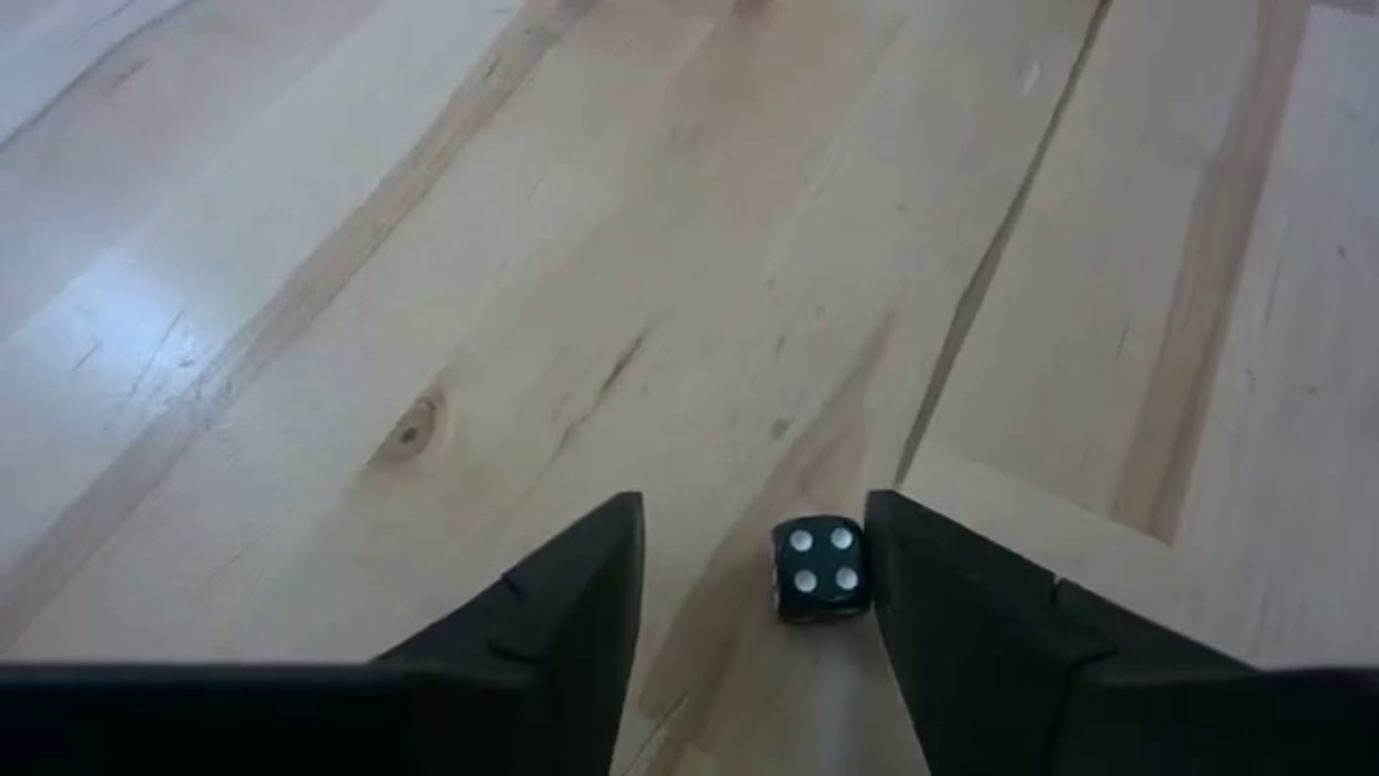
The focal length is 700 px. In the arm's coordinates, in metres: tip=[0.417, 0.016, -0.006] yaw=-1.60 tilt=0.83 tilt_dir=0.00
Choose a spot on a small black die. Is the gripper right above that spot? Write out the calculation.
Small black die: at (815, 542)
Where the gripper would land: (757, 535)
Offset right in the image ~ 0.009 m
Offset up in the image ~ -0.003 m
Image right, in the arm's axes = (cos(yaw), sin(yaw)) = (cos(-1.60), sin(-1.60)) = (-0.029, -1.000)
Image up, in the arm's axes = (-sin(yaw), cos(yaw)) = (1.000, -0.029)
Move = offset right * image right + offset up * image up = 0.009 * (-0.029, -1.000) + (-0.003) * (1.000, -0.029) = (-0.003, -0.009) m
Target = tip + move = (0.417, 0.016) + (-0.003, -0.009) = (0.414, 0.007) m
Distance to move = sqrt((-0.003)**2 + (-0.009)**2) = 0.009 m
Lined up (within 0.02 m)? 0.009 < 0.02, so yes
